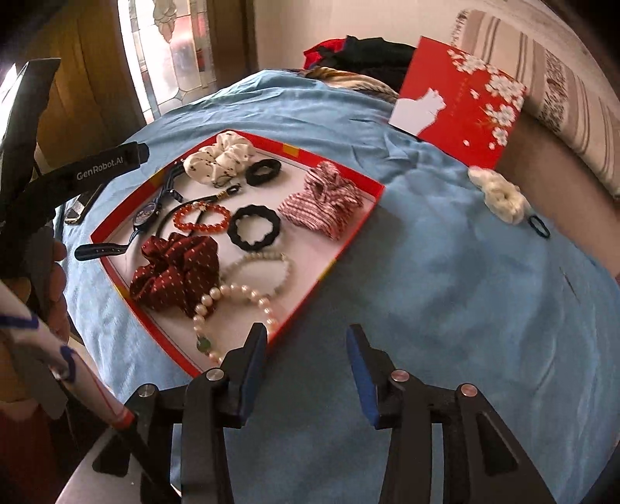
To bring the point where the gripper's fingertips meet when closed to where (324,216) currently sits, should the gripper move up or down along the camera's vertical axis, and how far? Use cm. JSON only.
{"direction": "up", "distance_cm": 8.2}

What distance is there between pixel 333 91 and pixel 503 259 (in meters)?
0.497

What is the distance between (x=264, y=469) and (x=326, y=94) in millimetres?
646

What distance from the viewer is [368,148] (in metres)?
0.338

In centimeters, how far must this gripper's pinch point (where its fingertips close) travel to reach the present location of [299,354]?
5.8

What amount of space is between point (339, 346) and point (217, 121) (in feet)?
1.602

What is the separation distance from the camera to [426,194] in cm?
29.3

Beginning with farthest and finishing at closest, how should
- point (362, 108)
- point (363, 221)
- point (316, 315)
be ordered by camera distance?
1. point (362, 108)
2. point (363, 221)
3. point (316, 315)

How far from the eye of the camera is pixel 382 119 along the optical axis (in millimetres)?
413

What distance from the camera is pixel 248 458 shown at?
130 mm

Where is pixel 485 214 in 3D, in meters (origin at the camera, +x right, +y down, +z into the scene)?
(0.269, -0.078, 0.277)

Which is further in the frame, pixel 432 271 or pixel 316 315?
pixel 432 271

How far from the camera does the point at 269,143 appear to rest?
0.300 meters

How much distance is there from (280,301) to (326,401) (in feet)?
0.295

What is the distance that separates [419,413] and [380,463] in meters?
0.129

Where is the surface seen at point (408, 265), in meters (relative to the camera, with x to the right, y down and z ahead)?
(0.104, -0.001, 0.227)

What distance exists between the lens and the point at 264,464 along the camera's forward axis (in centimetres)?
12.8

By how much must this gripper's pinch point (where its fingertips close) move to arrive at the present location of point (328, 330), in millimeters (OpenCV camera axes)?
(17, 15, 61)

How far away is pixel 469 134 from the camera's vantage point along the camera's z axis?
0.318 meters

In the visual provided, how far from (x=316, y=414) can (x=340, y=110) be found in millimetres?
526

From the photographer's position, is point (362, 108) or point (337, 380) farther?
point (362, 108)

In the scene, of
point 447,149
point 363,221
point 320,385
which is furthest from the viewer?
point 447,149

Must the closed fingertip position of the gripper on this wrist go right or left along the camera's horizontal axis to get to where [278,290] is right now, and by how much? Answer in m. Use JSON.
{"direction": "left", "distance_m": 0.025}

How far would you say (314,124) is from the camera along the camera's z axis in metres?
0.384

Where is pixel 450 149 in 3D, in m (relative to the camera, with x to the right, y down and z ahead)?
(0.277, -0.226, 0.357)

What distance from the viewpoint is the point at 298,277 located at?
0.210 metres

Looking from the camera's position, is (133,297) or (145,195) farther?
(145,195)
